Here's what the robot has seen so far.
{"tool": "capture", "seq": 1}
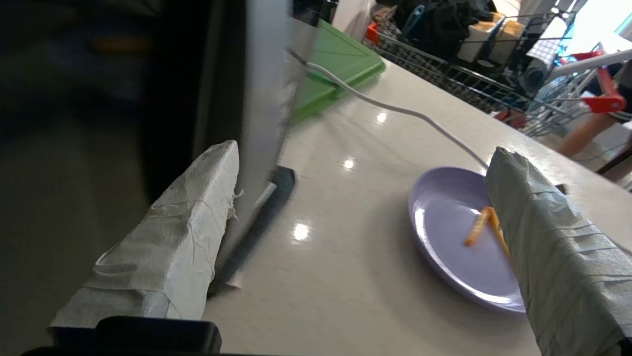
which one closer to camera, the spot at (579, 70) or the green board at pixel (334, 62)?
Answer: The green board at pixel (334, 62) is nearer the lens.
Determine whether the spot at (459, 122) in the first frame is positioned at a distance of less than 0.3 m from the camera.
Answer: No.
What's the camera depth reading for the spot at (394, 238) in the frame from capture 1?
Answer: 0.403 m.
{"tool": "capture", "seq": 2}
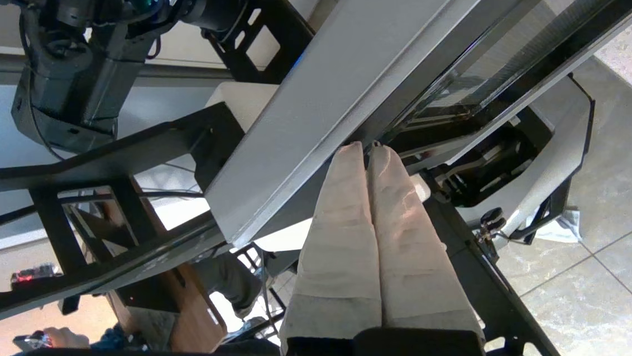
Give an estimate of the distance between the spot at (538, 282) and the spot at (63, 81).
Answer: Around 1.242 m, point to point.
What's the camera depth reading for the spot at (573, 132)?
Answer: That's 0.772 m.
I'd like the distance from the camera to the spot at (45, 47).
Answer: Close to 0.396 m.
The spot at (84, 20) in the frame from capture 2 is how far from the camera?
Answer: Depth: 0.400 m.
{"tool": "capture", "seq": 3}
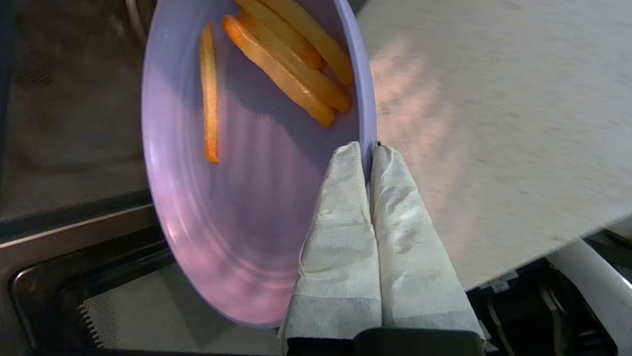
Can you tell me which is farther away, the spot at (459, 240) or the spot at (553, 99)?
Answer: It's the spot at (459, 240).
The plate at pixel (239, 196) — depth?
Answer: That's 0.229 m.
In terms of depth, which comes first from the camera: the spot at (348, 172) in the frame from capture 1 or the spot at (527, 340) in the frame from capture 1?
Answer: That's the spot at (527, 340) in the frame from capture 1.
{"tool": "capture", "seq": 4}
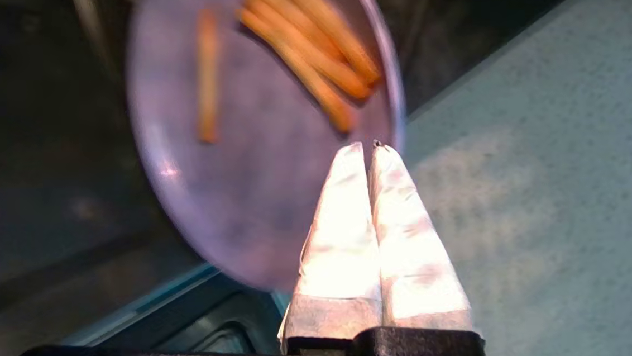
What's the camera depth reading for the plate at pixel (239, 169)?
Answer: That's 0.218 m.
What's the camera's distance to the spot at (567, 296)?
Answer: It's about 0.199 m away.
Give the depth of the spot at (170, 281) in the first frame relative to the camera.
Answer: Its depth is about 0.077 m.
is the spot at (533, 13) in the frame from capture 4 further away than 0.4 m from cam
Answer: No.
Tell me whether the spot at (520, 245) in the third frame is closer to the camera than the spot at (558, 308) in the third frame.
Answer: Yes.
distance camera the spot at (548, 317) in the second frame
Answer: Roughly 1.063 m.
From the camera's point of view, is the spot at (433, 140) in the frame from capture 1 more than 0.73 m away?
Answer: No.
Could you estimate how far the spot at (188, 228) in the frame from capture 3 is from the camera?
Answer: It's roughly 0.235 m from the lens.
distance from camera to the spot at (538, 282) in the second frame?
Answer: I'd estimate 1.065 m.
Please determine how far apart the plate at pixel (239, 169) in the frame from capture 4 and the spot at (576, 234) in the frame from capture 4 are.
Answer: Best guess: 0.192 m.
